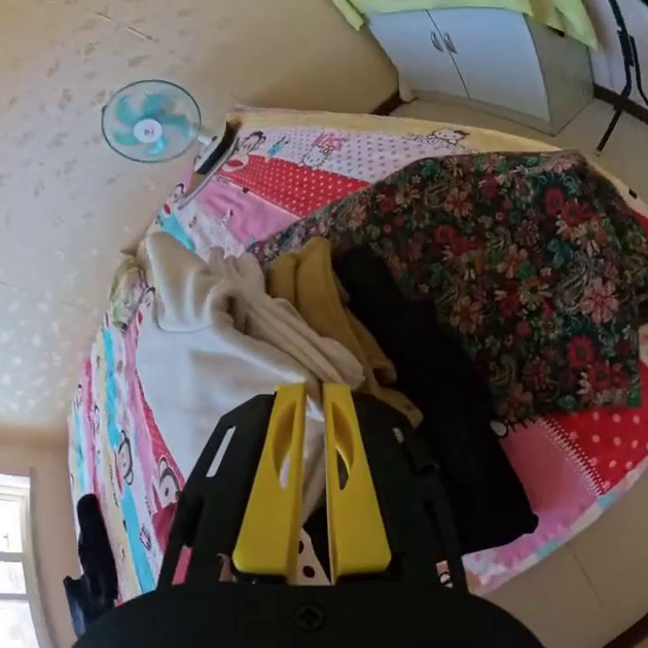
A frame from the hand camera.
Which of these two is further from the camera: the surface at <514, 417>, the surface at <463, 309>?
surface at <463, 309>
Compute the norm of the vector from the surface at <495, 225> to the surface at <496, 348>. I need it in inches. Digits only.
4.8
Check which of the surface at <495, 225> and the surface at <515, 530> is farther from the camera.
surface at <495, 225>
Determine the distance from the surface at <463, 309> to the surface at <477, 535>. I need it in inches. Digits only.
7.5
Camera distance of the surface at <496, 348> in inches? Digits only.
8.8
